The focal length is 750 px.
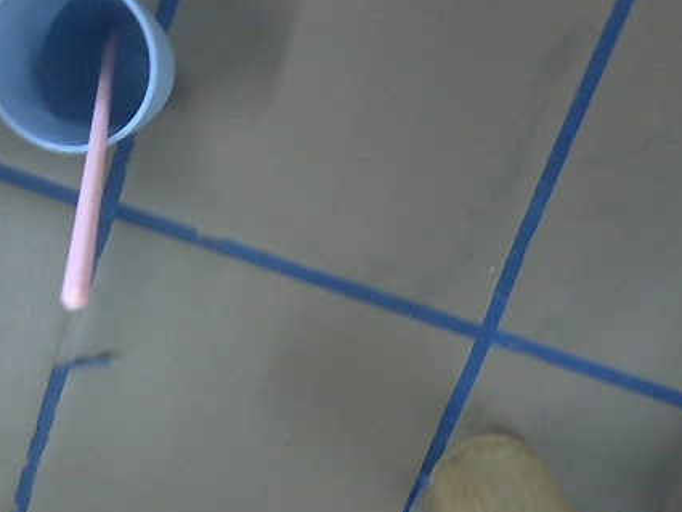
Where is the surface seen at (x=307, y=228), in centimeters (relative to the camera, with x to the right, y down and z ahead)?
(-2.0, -1.6, 44.9)

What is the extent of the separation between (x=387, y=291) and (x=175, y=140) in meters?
0.156

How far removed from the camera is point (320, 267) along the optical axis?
454 mm

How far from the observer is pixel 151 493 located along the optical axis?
48.1 centimetres

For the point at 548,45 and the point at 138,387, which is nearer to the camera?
the point at 548,45

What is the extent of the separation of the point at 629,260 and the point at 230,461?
0.280 metres

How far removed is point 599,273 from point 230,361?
23.4 cm

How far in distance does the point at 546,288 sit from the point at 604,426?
102 mm

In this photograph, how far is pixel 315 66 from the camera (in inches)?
16.93

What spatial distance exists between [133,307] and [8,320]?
0.078m

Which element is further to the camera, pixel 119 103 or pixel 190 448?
pixel 190 448

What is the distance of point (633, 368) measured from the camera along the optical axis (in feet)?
1.560

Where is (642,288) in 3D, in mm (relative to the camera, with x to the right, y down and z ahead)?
(186, 20, 465)

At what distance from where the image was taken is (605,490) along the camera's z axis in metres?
0.492

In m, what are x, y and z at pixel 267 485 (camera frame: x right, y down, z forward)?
(-0.048, 0.149, 0.483)

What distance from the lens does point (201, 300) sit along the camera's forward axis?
0.456m

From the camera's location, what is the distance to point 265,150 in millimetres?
439

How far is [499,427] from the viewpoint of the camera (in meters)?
0.481

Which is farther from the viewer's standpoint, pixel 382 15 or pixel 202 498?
pixel 202 498

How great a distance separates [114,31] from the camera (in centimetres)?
41.4

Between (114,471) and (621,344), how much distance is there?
333 millimetres
